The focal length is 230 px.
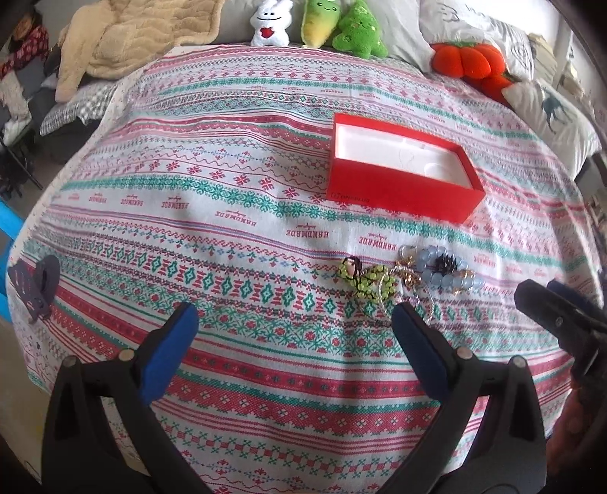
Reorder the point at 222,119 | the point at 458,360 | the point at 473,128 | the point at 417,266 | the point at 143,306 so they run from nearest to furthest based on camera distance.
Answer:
the point at 458,360 < the point at 143,306 < the point at 417,266 < the point at 222,119 < the point at 473,128

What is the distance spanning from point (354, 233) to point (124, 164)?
31.1 cm

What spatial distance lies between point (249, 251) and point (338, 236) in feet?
0.268

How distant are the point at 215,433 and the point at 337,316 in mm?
135

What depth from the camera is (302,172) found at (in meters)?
0.259

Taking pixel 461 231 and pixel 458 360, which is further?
pixel 461 231

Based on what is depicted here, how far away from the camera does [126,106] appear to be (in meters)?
0.423

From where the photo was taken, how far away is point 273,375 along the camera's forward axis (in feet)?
0.476

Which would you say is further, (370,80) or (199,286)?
(370,80)

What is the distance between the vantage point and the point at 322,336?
0.530 feet

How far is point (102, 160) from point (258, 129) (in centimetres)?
26.6

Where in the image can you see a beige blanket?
(125, 38)

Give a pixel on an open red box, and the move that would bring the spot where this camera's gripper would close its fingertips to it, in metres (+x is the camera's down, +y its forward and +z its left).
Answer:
(402,190), offset (-0.083, 0.080, -0.109)

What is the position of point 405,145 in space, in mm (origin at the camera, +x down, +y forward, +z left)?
(-115, 247, -137)

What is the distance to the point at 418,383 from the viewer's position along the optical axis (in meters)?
0.140

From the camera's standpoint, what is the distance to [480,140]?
1.079 ft

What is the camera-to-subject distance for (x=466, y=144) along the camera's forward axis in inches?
12.74

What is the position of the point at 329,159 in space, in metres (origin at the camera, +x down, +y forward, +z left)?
(-0.100, 0.278, -0.045)

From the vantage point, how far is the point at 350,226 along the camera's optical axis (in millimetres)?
215
